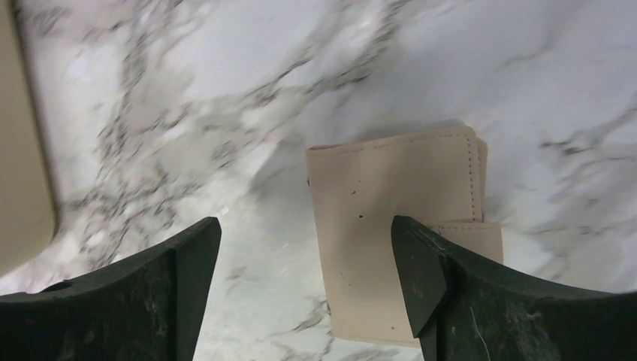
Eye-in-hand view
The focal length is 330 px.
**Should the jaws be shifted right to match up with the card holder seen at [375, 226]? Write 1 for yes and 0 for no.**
1

